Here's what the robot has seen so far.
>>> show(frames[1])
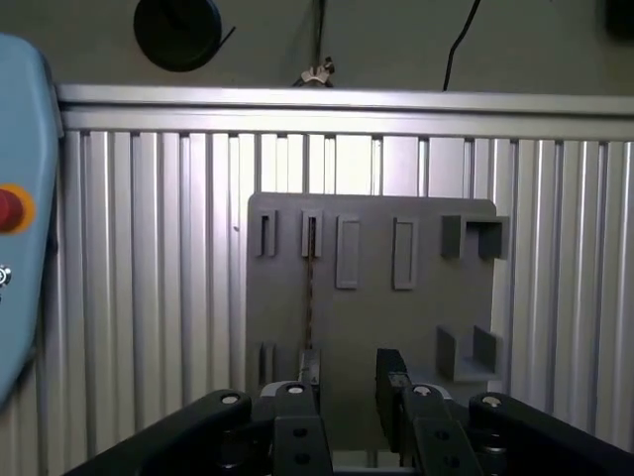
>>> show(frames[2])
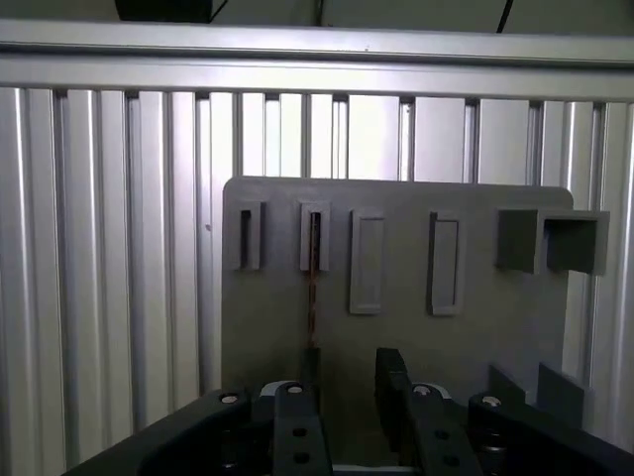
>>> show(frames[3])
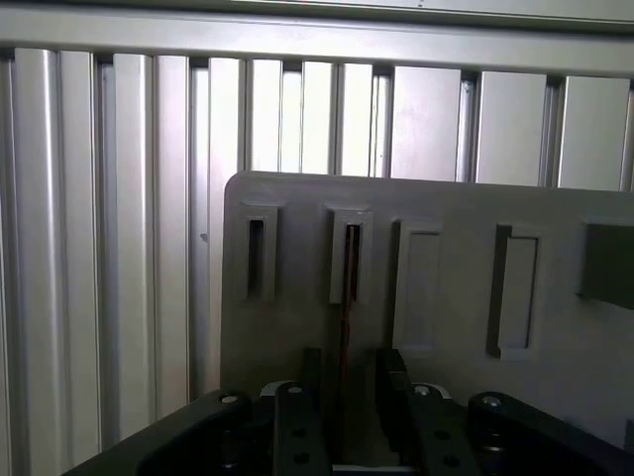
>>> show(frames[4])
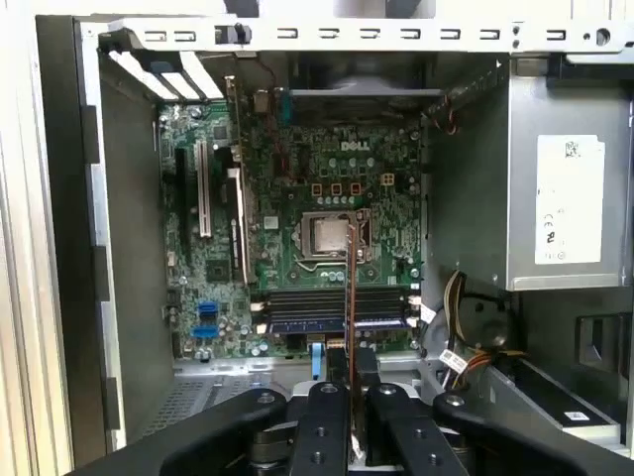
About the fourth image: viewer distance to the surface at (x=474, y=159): 11 inches.
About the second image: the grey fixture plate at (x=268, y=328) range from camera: 9 inches.
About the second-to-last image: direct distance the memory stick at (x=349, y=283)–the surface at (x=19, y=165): 6 inches.
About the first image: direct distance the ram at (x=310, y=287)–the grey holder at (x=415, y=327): 4 inches.
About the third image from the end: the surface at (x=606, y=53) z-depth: 9 inches.
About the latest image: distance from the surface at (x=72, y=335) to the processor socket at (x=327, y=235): 9 inches.
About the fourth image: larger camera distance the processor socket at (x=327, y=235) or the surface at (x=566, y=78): The processor socket at (x=327, y=235).
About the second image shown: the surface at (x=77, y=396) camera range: 9 inches.
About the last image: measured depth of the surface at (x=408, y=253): 15 inches.
